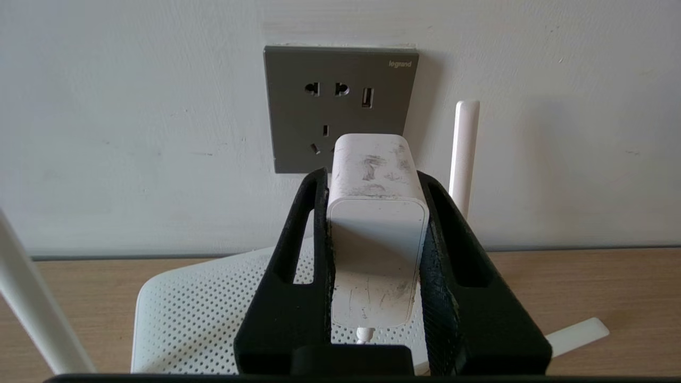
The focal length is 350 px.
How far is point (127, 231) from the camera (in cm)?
29.6
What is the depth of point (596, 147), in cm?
26.5
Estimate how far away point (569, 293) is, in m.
0.317
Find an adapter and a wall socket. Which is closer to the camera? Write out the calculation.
Adapter: at (375, 213), depth ≈ 9.6 cm
Wall socket: at (298, 117), depth ≈ 22.1 cm
Depths: 9.6 < 22.1
Closer: adapter
